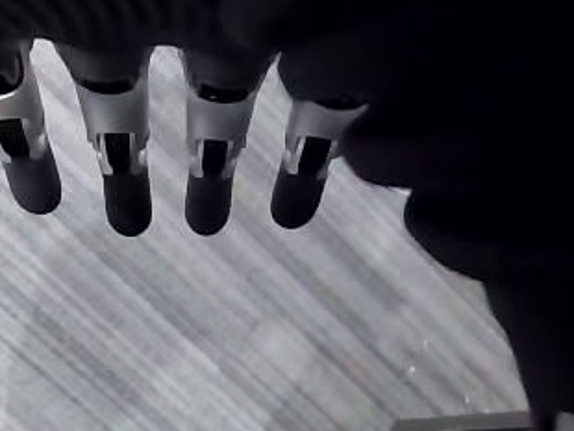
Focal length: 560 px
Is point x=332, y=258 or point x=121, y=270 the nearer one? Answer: point x=121, y=270
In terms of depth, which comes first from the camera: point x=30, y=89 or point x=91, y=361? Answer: point x=30, y=89
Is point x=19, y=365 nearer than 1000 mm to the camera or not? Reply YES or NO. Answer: YES.
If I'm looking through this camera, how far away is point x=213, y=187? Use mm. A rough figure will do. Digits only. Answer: 179
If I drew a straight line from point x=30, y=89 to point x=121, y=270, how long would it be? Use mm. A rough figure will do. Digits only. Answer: 525
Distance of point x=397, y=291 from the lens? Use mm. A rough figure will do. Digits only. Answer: 790
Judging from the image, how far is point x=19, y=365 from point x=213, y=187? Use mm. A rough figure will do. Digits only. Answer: 479
